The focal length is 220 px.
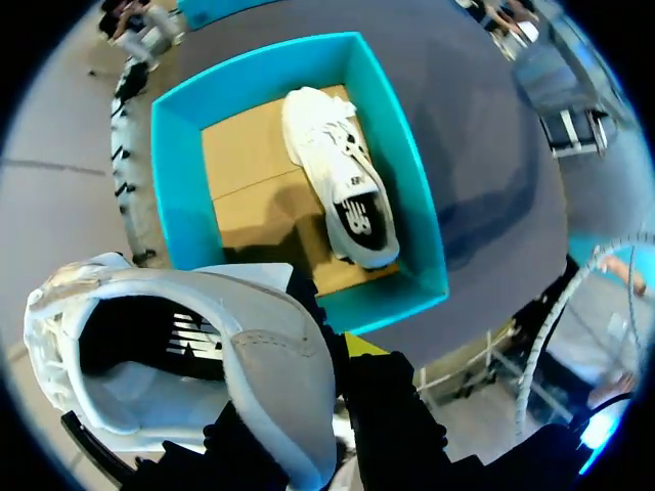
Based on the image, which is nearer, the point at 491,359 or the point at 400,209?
the point at 400,209

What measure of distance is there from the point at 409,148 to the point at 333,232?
0.160 m

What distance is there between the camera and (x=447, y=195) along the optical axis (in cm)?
34.6

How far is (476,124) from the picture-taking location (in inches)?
12.88

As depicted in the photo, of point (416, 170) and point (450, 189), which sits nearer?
point (416, 170)

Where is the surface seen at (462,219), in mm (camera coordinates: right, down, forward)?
(260, -60, 353)

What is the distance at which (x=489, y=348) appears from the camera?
4.137 ft

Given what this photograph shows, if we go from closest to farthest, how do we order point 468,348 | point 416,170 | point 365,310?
point 416,170, point 365,310, point 468,348

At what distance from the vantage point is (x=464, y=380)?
1313 mm

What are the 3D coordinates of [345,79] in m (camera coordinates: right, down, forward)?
(0.034, -0.297, 0.288)

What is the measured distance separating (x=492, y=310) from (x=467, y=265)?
158 mm

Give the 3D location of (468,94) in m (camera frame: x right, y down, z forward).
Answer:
(0.326, -0.358, 0.316)

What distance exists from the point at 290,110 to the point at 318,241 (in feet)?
0.682

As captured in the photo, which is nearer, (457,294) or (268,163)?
(268,163)

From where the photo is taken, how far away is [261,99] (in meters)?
0.294

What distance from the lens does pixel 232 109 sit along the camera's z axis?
29.1 cm

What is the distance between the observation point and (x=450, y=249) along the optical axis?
1.181 feet

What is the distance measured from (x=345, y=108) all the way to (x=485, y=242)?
14.58 inches

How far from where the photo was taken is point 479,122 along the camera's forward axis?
0.326 m

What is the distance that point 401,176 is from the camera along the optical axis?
0.247 m

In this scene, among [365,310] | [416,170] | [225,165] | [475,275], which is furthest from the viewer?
[475,275]

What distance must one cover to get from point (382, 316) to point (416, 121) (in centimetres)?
34.6

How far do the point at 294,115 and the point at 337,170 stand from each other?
0.114 meters
